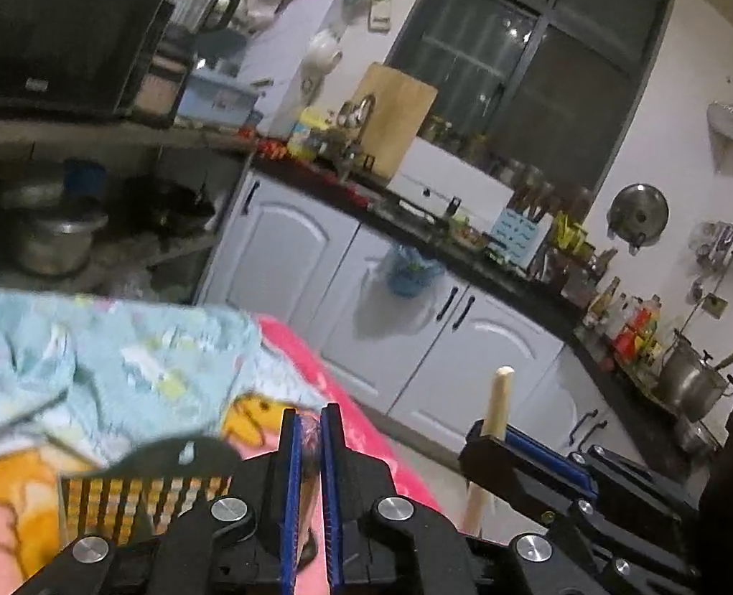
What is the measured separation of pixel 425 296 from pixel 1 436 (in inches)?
50.53

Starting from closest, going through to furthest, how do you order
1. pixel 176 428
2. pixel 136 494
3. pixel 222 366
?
1. pixel 136 494
2. pixel 176 428
3. pixel 222 366

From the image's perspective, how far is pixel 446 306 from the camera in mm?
1453

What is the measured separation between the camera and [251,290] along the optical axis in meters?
1.547

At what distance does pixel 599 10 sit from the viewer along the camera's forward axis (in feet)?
5.431

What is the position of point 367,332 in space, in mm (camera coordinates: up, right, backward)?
(-120, 3, -1523)

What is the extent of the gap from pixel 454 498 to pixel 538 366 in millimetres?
560

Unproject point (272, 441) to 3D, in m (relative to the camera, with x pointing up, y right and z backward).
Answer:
(-0.178, -0.114, -0.518)

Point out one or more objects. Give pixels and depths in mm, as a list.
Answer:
- black slotted holder [132, 494]: 250 mm
- crumpled pale blue cloth [3, 358]: 320 mm

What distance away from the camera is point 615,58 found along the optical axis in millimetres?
1690

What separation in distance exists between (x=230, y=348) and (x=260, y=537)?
57.7cm

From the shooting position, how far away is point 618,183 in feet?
5.756

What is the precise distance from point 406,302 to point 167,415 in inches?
43.11

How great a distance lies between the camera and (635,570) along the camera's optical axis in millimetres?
98

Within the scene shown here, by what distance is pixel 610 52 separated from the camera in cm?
169.0

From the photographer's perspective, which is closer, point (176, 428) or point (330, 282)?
point (176, 428)

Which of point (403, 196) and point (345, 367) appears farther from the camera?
point (403, 196)

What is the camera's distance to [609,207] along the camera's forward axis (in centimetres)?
178.7
